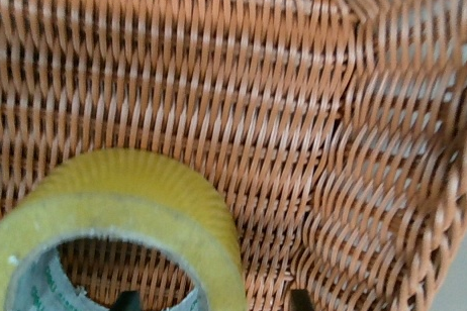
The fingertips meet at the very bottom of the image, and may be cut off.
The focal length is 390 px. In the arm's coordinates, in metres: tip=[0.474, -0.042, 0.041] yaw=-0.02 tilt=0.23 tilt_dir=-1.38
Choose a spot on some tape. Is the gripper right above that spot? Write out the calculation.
Tape: at (134, 196)
Spot straight below the gripper: (214, 307)
Offset right in the image ≈ -0.026 m
Offset up in the image ≈ 0.054 m
Image right, in the arm's axes = (cos(yaw), sin(yaw)) = (cos(-0.02), sin(-0.02)) = (1.000, -0.020)
Image up, in the arm's axes = (-sin(yaw), cos(yaw)) = (0.020, 1.000)
Move = offset right × image right + offset up × image up = -0.026 × (1.000, -0.020) + 0.054 × (0.020, 1.000) = (-0.025, 0.055) m
Target = tip + move = (0.474, -0.042) + (-0.025, 0.055) = (0.449, 0.013) m
Length of the move = √((-0.025)² + 0.055²) = 0.060 m
Lined up (within 0.02 m)? 0.060 ≥ 0.02, so no
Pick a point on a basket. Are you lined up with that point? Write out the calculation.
Basket: at (344, 72)
Spot straight below the gripper: (214, 307)
Offset right in the image ≈ 0.058 m
Offset up in the image ≈ 0.091 m
Image right, in the arm's axes = (cos(yaw), sin(yaw)) = (cos(-0.02), sin(-0.02)) = (1.000, -0.020)
Image up, in the arm's axes = (-sin(yaw), cos(yaw)) = (0.020, 1.000)
Move = offset right × image right + offset up × image up = 0.058 × (1.000, -0.020) + 0.091 × (0.020, 1.000) = (0.060, 0.090) m
Target = tip + move = (0.474, -0.042) + (0.060, 0.090) = (0.534, 0.048) m
Length of the move = √(0.060² + 0.090²) = 0.108 m
Lined up (within 0.02 m)? 0.108 ≥ 0.02, so no
